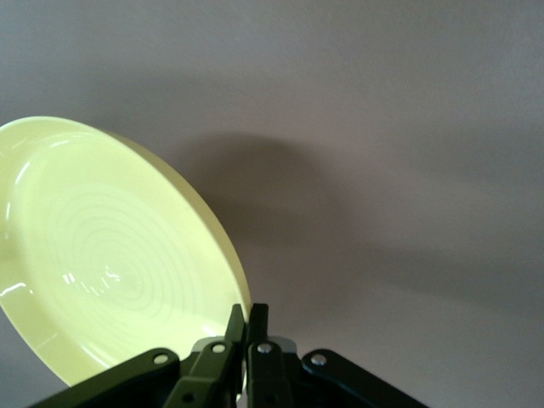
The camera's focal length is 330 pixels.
estimated depth of the plate at pixel column 110, row 264 (millimeters):
190
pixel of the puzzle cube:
no puzzle cube in this image
the surface at column 371, row 297 z distance from camera (millimeters):
273
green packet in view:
nope
the surface at column 82, row 257 depth from viewpoint (millimeters):
195
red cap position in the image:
no red cap in this image
